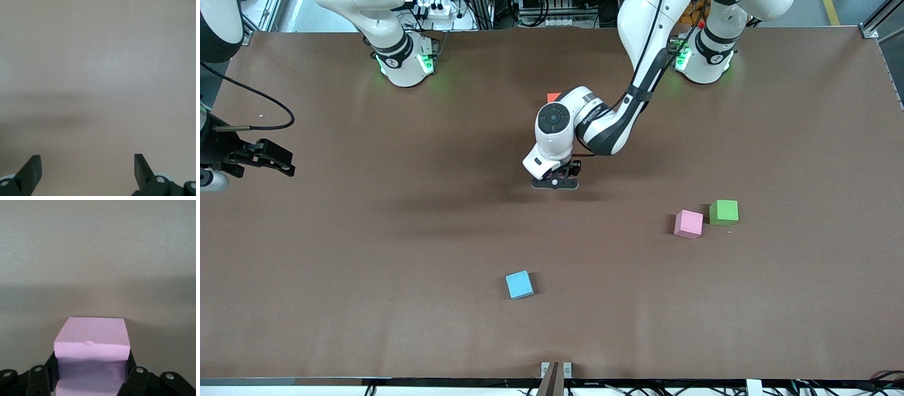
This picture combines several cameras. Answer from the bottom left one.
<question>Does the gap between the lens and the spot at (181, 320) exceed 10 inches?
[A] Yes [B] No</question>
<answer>[B] No</answer>
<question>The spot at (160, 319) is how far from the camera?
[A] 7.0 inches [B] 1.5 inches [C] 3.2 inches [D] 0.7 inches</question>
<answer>[A] 7.0 inches</answer>
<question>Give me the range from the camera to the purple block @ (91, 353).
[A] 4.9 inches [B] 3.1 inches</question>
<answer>[A] 4.9 inches</answer>
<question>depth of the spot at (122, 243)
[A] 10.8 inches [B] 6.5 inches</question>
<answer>[B] 6.5 inches</answer>
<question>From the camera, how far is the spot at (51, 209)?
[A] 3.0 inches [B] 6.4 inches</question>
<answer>[B] 6.4 inches</answer>
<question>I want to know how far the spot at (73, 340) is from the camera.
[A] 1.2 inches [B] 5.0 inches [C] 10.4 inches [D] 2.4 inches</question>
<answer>[B] 5.0 inches</answer>
